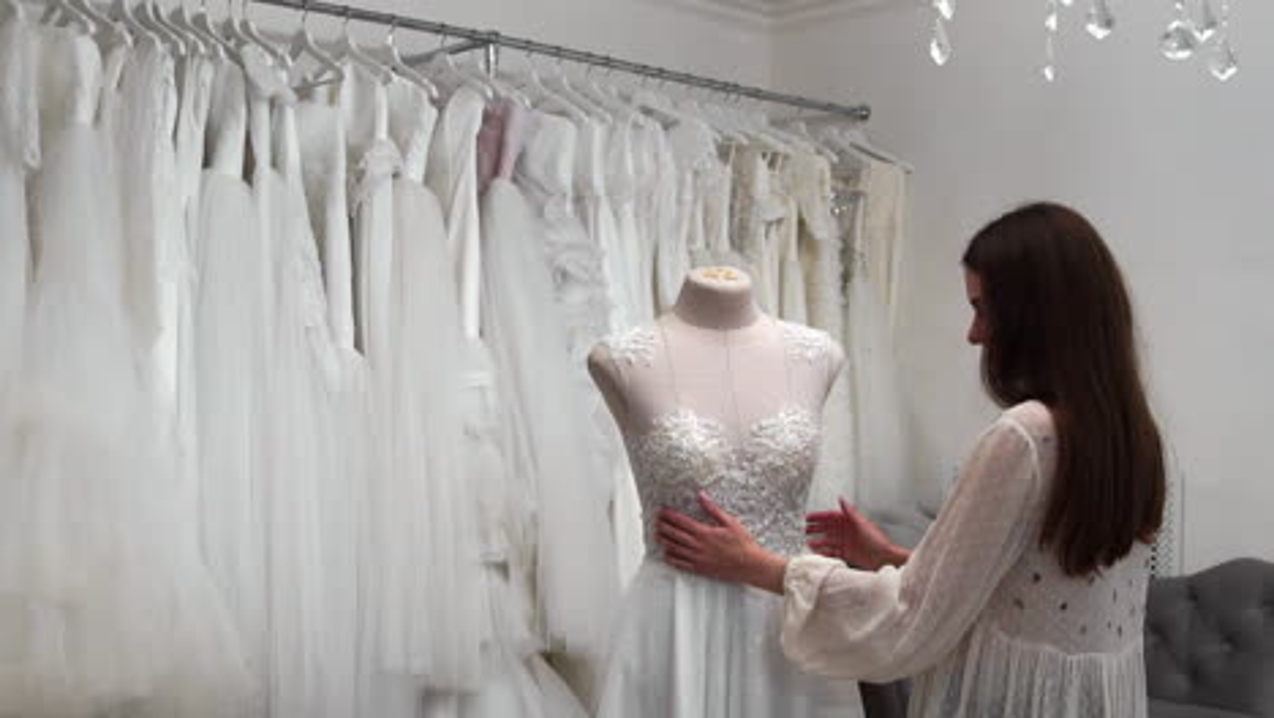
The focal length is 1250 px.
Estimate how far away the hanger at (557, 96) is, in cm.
290.9
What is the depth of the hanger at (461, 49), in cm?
267.6
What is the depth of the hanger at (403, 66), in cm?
258.4
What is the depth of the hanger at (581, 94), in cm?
293.6
